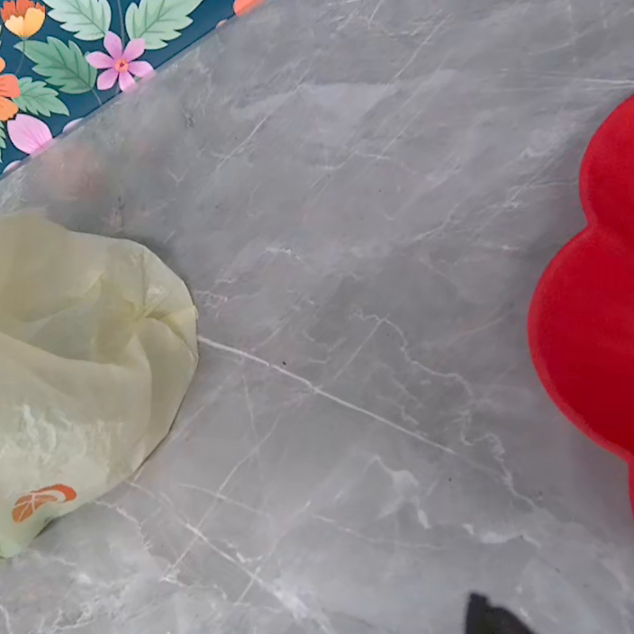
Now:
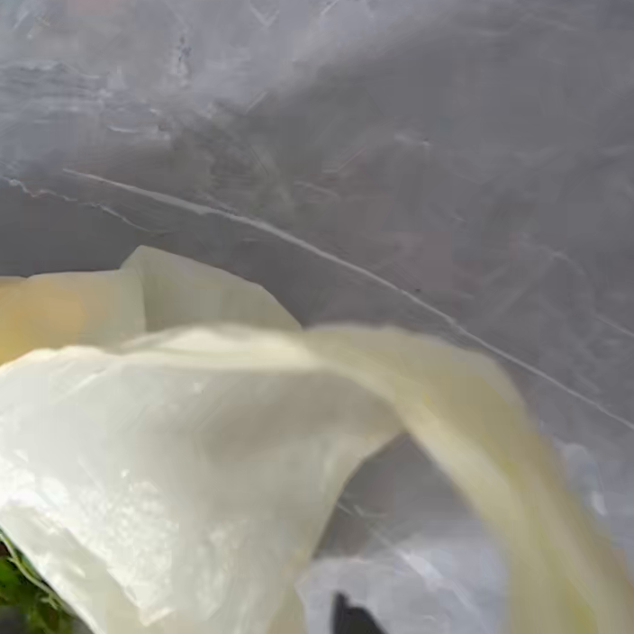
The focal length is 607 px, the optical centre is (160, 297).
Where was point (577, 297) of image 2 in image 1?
[397, 351]
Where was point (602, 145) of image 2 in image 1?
[408, 236]
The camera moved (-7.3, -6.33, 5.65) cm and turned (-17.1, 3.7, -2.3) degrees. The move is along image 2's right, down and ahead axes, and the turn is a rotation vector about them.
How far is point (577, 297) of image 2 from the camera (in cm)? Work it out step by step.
In image 1: (397, 351)
Lens distortion: small
With the camera's turn undone = (397, 351) rotated by (17.1, -3.7, 2.3) degrees = (357, 177)
Disparity in x = 357 - 577 = -220 px
Pixels from centre = 357 - 160 = 197 px
Depth = (focal length · move right - pixels from centre · move ahead) / disparity = (607 · (-7.3) - 197 · 5.65) / (-220) = (-4431.1 - 1113.05) / (-220) = -5544.15 / (-220) = 25.2 cm
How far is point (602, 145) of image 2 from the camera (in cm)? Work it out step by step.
In image 1: (408, 236)
Lens distortion: small, but non-square pixels can throw off triangulation
Estimated depth ≈ 26.3 cm
